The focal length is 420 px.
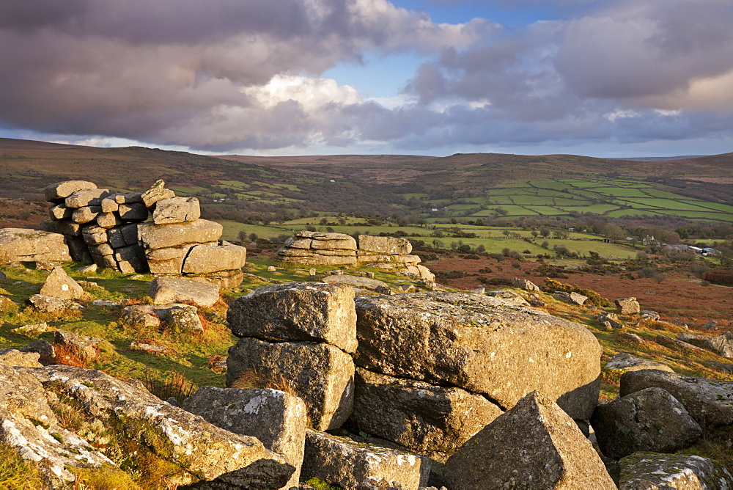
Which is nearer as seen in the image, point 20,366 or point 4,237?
point 20,366

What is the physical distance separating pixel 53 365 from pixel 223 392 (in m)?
2.81

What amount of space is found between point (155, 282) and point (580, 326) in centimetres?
1809

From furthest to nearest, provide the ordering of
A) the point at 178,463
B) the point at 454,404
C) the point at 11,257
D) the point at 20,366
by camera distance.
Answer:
the point at 11,257, the point at 454,404, the point at 20,366, the point at 178,463

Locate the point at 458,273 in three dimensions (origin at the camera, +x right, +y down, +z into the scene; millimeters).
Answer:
(11751, 3605, 53750)

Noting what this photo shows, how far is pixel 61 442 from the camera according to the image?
5.00m

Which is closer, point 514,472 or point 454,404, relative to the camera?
point 514,472

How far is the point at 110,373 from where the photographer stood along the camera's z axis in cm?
1110

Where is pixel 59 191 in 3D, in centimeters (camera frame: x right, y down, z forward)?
(-2149, -372, 2948)

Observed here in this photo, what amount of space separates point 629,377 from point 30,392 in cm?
1315

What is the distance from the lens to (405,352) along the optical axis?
349 inches

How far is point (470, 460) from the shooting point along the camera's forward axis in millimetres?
6941

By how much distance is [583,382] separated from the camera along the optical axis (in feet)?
33.3

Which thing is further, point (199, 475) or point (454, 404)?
point (454, 404)

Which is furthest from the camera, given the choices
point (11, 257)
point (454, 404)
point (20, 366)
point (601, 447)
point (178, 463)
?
point (11, 257)

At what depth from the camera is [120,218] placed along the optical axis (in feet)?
93.4

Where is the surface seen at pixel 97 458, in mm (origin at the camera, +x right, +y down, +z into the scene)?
(-3242, 2570, 5078)

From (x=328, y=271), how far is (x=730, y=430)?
1089 inches

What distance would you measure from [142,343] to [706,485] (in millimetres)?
14940

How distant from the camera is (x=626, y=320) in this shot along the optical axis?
33500 mm

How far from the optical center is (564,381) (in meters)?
9.73

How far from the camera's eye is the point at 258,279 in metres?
29.5

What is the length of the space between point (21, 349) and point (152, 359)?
318 cm
